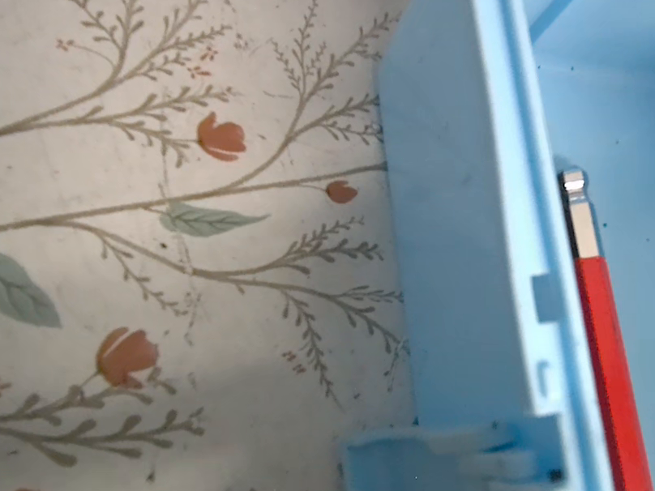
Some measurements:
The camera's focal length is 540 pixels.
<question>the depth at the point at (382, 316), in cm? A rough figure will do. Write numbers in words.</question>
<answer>fourteen centimetres</answer>
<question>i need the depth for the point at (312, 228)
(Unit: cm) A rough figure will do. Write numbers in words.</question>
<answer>fifteen centimetres</answer>
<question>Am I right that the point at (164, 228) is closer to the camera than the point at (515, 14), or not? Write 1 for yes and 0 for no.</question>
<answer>0</answer>
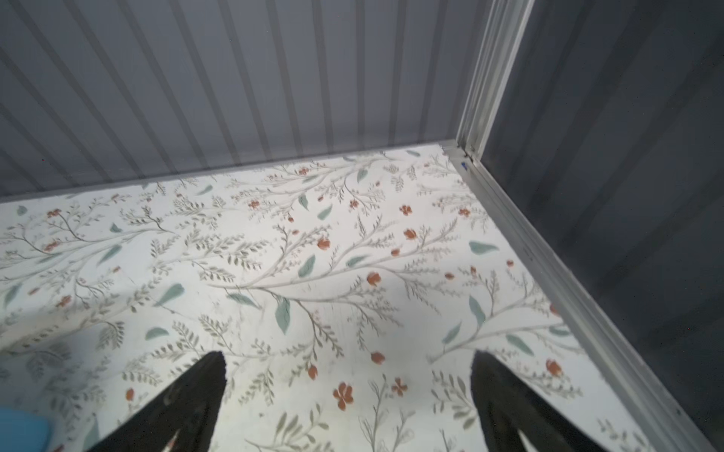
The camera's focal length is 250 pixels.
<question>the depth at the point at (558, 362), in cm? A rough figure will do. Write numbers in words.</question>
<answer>twenty-one centimetres</answer>
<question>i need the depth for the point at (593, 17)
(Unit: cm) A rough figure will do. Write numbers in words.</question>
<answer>twenty-five centimetres</answer>
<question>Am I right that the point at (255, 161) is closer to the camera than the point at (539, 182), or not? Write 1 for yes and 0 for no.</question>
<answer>0</answer>
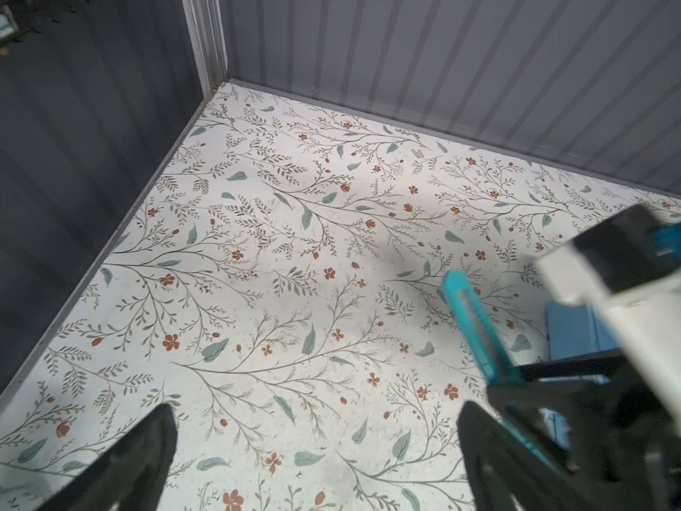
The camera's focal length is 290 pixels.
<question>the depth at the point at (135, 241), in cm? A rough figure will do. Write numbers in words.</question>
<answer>thirty-six centimetres</answer>
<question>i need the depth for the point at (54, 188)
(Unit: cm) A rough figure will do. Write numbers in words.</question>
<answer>thirty centimetres</answer>
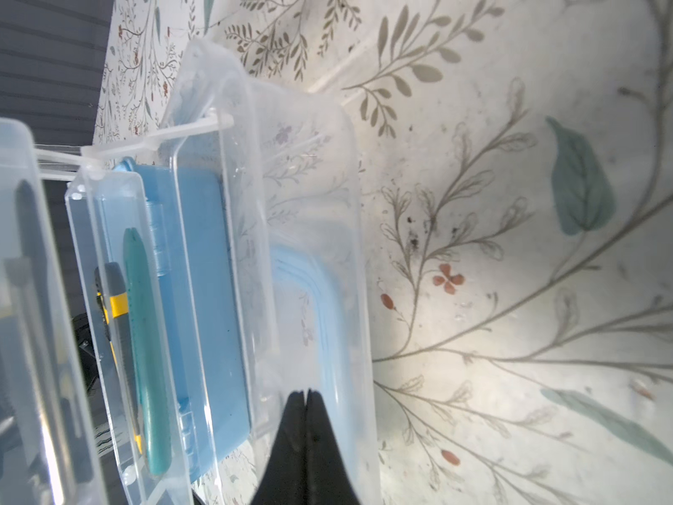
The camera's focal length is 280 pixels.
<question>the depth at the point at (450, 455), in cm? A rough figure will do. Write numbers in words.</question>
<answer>fourteen centimetres</answer>
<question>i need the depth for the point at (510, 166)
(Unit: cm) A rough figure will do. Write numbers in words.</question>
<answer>eleven centimetres</answer>
